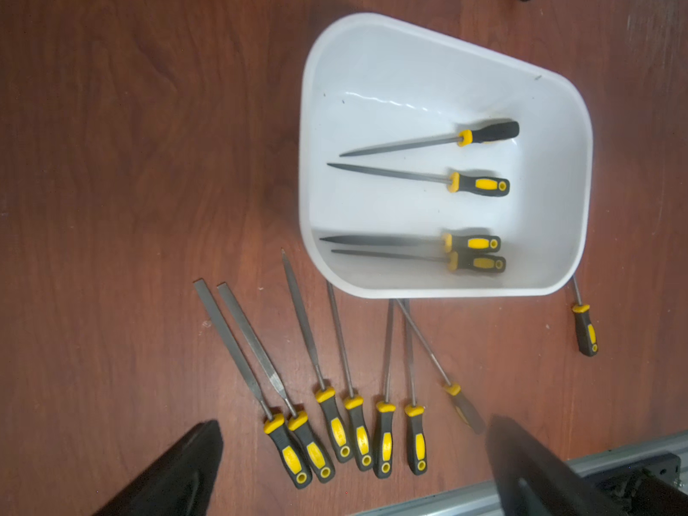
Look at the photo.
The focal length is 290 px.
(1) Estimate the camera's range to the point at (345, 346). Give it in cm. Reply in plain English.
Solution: Relative to the camera, the point at (345, 346) sits at a depth of 25.3 cm.
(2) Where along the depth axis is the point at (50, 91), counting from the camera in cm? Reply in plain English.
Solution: The z-distance from the camera to the point at (50, 91) is 19.3 cm.
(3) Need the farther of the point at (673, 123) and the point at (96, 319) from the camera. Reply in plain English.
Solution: Given the point at (673, 123) and the point at (96, 319), the farther one from the lens is the point at (673, 123).
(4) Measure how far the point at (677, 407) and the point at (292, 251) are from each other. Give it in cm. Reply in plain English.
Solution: The point at (292, 251) lies at a distance from the point at (677, 407) of about 60.7 cm.
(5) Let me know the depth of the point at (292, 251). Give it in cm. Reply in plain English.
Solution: The point at (292, 251) is at a depth of 23.7 cm.
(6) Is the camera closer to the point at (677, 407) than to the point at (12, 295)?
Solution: no
